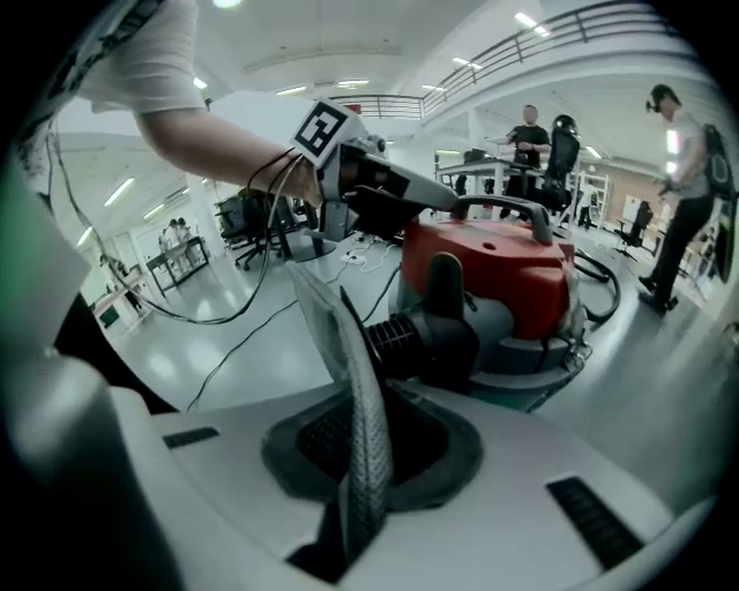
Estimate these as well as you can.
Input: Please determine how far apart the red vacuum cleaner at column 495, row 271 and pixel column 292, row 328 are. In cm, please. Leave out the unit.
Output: 81.6
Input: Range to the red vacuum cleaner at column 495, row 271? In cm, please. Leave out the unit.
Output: 11.9
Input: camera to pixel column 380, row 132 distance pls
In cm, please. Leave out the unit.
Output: 323.7
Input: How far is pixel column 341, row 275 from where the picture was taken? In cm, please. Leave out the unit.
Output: 115.4
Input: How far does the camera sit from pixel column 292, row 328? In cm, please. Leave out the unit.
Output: 75.4
